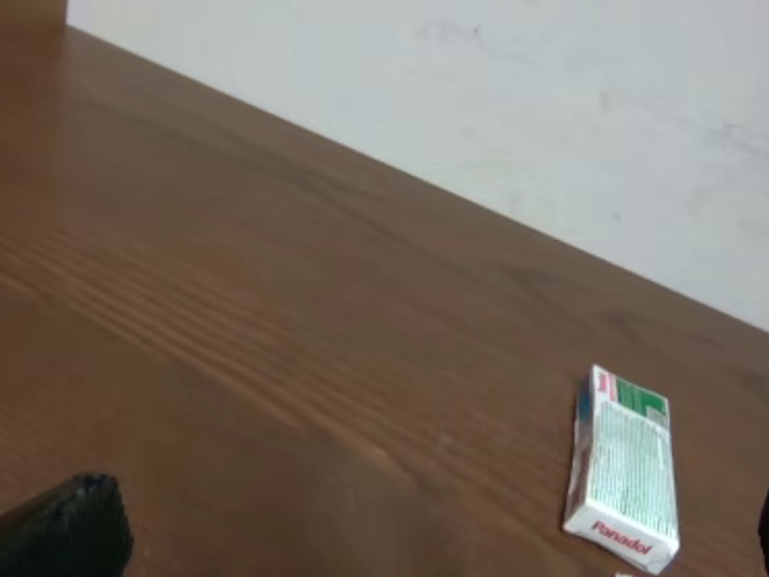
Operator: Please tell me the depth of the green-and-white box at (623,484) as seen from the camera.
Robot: 0.327 metres
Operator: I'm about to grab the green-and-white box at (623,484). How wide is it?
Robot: 0.052 metres
